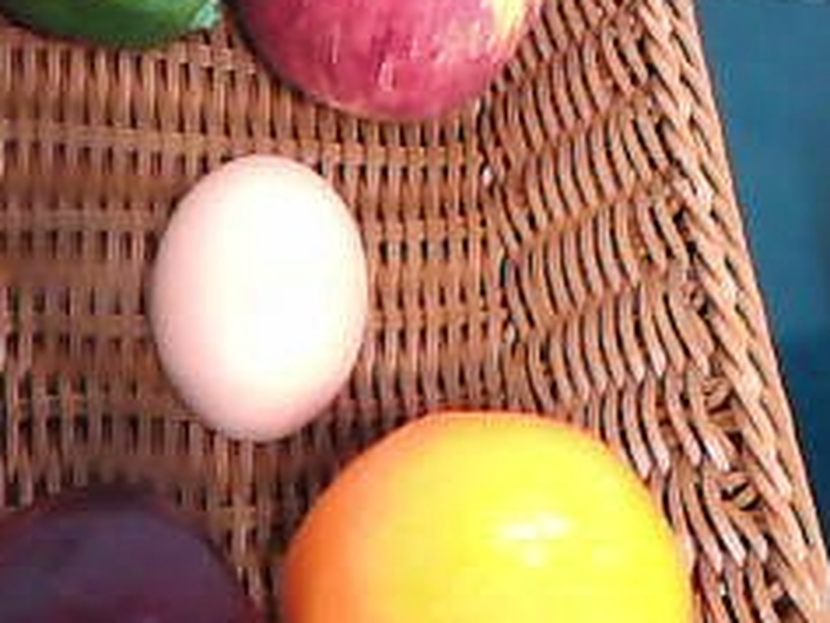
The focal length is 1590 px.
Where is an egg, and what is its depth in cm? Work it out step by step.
Location: (257, 292)
Opposite edges: (257, 155), (257, 439)
Apparent span = 439 − 155 = 284 px
True span ≈ 5.9 cm
Distance = focal length × true span ÷ apparent span = 1590 × 5.9 ÷ 284 = 33.0 cm
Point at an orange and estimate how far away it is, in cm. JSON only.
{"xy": [485, 586], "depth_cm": 27.9}
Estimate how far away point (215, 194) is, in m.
0.321
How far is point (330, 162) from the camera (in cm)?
37.7
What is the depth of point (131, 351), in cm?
34.0
